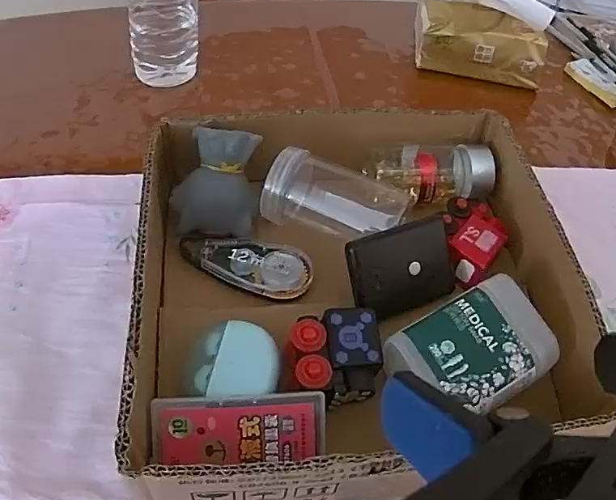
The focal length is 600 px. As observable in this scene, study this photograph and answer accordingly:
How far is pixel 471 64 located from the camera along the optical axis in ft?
1.870

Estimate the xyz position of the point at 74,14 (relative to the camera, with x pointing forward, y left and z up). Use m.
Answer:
(0.624, 0.262, 0.276)

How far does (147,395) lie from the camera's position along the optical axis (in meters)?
0.294

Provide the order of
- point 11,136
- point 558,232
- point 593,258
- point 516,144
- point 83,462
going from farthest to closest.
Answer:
point 11,136 → point 593,258 → point 516,144 → point 558,232 → point 83,462

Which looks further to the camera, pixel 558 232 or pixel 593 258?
pixel 593 258

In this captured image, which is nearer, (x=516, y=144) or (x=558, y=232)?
(x=558, y=232)

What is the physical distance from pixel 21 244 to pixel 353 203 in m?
0.234

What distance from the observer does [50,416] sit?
0.318 m

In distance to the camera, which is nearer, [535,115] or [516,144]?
[516,144]

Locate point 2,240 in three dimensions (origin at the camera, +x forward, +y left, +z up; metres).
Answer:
(0.397, 0.220, 0.006)

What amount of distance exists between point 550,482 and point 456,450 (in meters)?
0.022

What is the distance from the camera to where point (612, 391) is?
0.538 ft

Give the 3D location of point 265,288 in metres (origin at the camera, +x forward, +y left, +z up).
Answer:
(0.369, 0.026, -0.024)

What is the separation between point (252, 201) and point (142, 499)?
8.03 inches

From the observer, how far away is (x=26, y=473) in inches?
11.49

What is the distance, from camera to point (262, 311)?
0.363 metres

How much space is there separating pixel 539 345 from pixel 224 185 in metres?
0.214

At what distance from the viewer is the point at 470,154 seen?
1.376ft

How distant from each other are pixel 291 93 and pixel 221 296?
0.811ft

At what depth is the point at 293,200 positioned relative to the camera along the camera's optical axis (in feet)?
1.251

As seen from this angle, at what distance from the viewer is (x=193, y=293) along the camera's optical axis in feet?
1.221

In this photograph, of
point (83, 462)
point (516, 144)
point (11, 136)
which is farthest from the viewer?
point (11, 136)

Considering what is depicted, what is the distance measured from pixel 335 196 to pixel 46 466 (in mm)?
237
